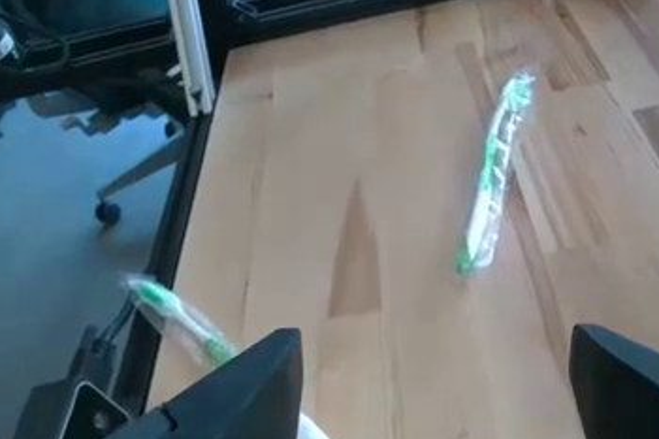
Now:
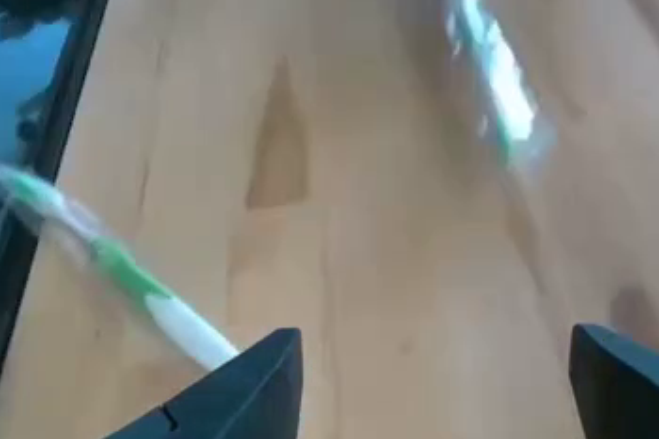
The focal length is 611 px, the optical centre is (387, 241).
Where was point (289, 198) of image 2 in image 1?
[363, 307]
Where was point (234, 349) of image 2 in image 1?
[323, 434]
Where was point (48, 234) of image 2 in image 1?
[169, 333]
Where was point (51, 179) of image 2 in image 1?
[170, 286]
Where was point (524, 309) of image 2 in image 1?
[558, 407]
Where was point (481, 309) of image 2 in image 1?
[522, 406]
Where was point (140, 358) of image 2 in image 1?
out of view
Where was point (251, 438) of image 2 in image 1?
on the gripper
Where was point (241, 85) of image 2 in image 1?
[322, 207]
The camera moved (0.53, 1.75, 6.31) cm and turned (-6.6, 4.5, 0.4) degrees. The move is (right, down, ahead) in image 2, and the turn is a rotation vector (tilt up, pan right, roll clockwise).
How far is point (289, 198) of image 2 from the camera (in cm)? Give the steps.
In image 1: (363, 307)
Lens distortion: small
Corrected for the turn = (363, 307) rotated by (6.6, -4.5, -0.4) degrees = (315, 237)
Disparity in y = 237 - 198 = 39 px
Pixels from centre = 237 - 241 = -4 px
Depth = (focal length * move down - pixels from centre * move ahead) / disparity = (611 * 1.75 - (-4) * 6.31) / 39 = (1069.25 - (-25.24)) / 39 = 1094.49 / 39 = 28.1 cm
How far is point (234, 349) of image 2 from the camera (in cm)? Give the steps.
In image 1: (323, 434)
Lens distortion: small
Corrected for the turn = (323, 434) rotated by (6.6, -4.5, -0.4) degrees = (278, 361)
Disparity in x = 278 - 234 = 44 px
Pixels from centre = 278 - 387 = -109 px
Depth = (focal length * move right - pixels from centre * move ahead) / disparity = (611 * 0.53 - (-109) * 6.31) / 44 = (323.83 - (-687.79)) / 44 = 1011.62 / 44 = 23.0 cm
